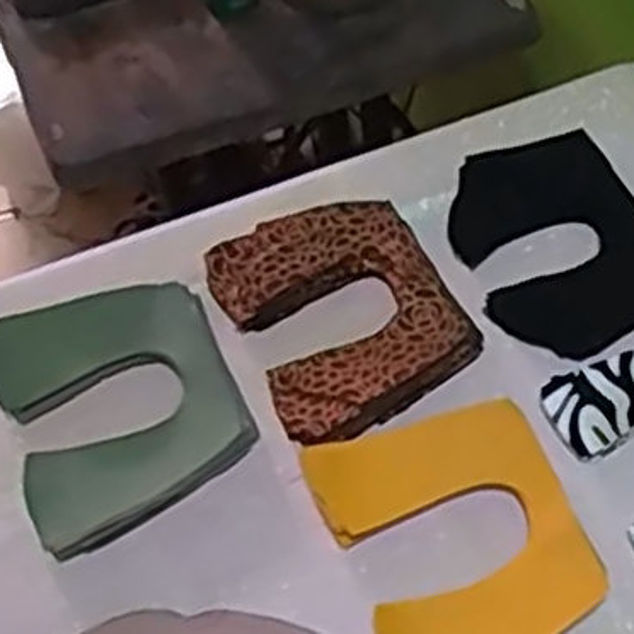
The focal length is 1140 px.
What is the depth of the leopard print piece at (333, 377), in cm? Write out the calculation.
Edges: (274, 218), (385, 423)
True size ≈ 14.5 cm
Size in pixels = √((385 − 274)² + (423 − 218)²) = 233 px
Distance from the camera = focal length × true size / size in pixels = 1140 × 14.5 / 233 = 70.9 cm
